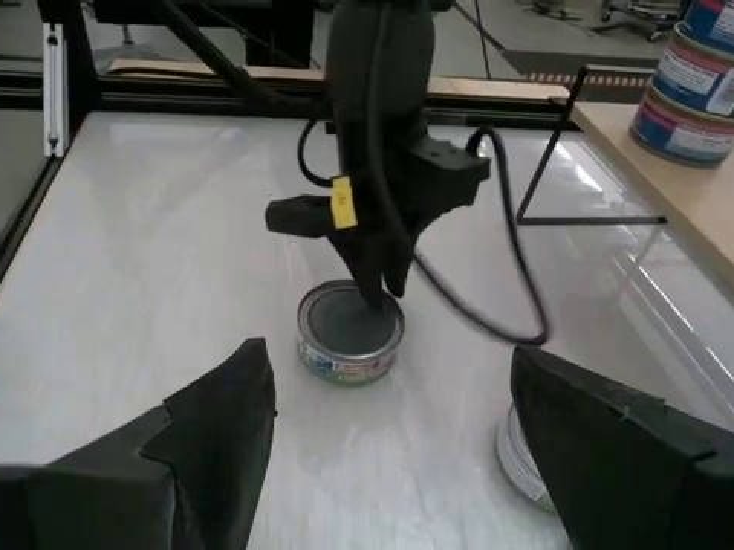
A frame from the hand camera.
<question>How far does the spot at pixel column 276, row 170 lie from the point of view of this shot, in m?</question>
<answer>0.591 meters</answer>
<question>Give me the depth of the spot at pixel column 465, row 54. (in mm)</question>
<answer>3368 millimeters</answer>
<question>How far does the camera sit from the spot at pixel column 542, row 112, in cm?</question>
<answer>79.6 centimeters</answer>
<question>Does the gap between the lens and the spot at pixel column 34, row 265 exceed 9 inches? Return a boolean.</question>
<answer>true</answer>
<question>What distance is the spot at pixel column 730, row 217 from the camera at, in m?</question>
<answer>0.360 meters</answer>
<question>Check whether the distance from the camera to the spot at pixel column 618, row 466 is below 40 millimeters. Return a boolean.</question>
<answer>false</answer>
